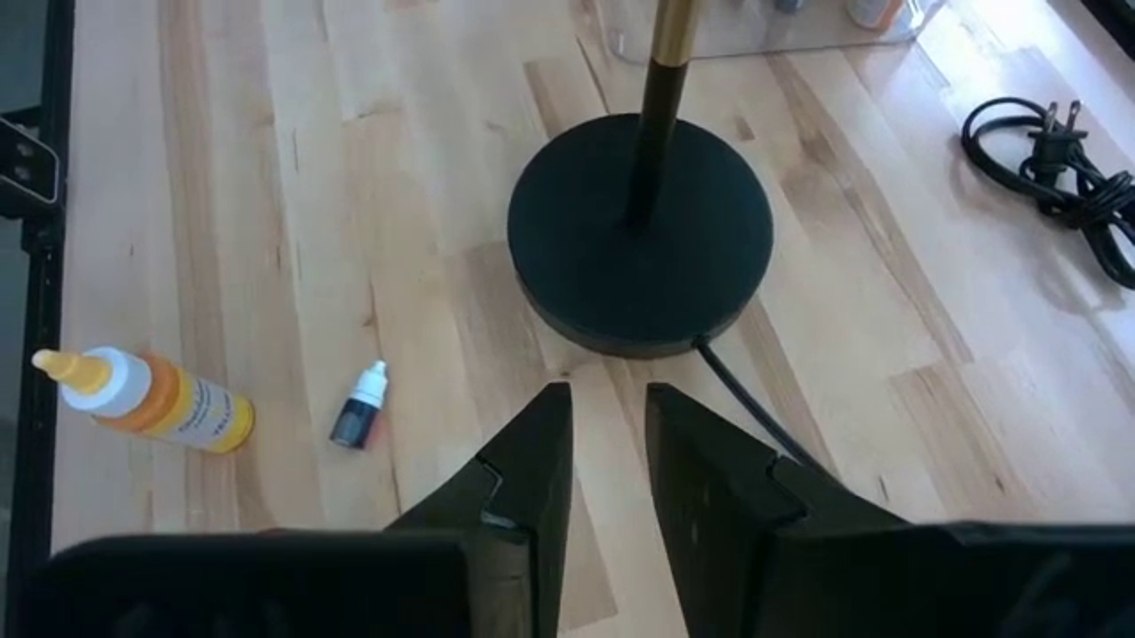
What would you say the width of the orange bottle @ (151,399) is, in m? 0.034 m.
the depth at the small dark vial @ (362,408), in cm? 30.5 cm.
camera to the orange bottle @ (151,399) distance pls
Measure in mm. 246 mm.
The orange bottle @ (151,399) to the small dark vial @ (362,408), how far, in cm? 9.3 cm.
